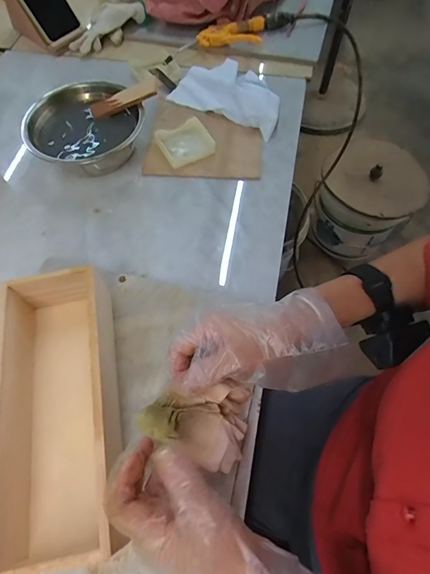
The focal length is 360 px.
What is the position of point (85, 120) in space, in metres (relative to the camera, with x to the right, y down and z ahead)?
(-0.200, -0.256, 0.549)

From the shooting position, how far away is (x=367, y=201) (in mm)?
1057

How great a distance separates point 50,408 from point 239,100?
1.702 feet

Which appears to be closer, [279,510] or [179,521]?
[179,521]

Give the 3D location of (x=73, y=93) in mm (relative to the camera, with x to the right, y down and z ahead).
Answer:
(-209, -286, 525)

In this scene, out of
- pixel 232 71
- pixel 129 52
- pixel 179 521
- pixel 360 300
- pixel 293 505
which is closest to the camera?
pixel 179 521

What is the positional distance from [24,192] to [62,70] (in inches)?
11.29

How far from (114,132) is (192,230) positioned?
8.66 inches

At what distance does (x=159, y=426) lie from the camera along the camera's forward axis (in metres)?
0.27

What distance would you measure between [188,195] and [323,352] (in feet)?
1.10

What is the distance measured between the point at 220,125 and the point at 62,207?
0.29 meters

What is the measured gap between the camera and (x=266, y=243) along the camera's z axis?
48.6 cm

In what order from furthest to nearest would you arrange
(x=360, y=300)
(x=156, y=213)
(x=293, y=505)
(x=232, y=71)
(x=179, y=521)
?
(x=232, y=71) > (x=156, y=213) > (x=293, y=505) > (x=360, y=300) > (x=179, y=521)

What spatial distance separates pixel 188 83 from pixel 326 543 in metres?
0.69

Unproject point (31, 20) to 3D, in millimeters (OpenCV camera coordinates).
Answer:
(-350, -507, 678)

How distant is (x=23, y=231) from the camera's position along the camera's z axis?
516 millimetres

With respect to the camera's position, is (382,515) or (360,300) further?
(360,300)

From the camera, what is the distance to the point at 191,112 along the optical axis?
0.61 m

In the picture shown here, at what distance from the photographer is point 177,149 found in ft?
1.84

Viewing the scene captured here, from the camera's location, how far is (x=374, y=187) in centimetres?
108.5

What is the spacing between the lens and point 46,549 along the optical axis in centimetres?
32.7

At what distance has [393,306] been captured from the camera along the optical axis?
1.085ft

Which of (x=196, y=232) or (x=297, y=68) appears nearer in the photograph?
(x=196, y=232)
